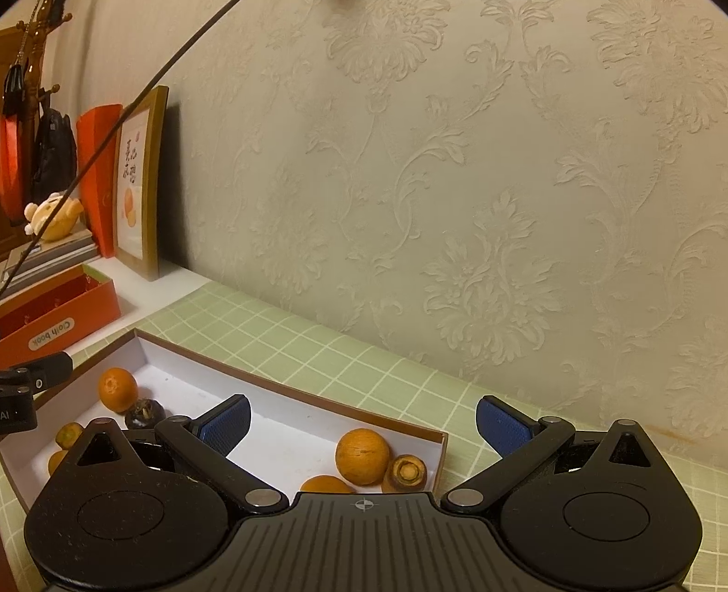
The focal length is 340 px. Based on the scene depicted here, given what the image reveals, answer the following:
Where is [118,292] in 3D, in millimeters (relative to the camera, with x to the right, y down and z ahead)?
(-441, -13, 507)

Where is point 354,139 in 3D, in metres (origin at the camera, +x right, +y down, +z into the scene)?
(-0.010, -0.164, 0.337)

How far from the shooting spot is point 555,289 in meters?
0.277

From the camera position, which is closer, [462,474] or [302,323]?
[462,474]

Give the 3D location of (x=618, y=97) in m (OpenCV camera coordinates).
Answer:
(0.203, -0.163, 0.185)

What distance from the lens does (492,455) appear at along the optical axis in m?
0.248

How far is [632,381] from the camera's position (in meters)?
0.251

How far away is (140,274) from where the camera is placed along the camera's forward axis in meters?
0.567

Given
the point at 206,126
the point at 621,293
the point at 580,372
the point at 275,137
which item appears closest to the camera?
the point at 621,293

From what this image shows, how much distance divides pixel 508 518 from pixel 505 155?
285 mm

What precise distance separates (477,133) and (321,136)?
174 millimetres

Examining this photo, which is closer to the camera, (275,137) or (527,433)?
(527,433)

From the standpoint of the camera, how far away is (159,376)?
1.044 feet

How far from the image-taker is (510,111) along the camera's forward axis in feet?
0.801

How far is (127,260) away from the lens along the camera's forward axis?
610 mm

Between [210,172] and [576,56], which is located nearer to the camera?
[576,56]

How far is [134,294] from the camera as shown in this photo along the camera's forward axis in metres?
0.497

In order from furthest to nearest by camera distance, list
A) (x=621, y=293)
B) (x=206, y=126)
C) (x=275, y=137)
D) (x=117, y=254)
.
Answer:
(x=117, y=254) > (x=206, y=126) > (x=275, y=137) > (x=621, y=293)

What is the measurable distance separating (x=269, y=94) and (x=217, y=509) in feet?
1.471

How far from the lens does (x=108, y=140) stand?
0.268 metres

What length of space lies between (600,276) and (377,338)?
0.852ft

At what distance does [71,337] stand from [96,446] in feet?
1.469

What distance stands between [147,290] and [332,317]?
343 mm
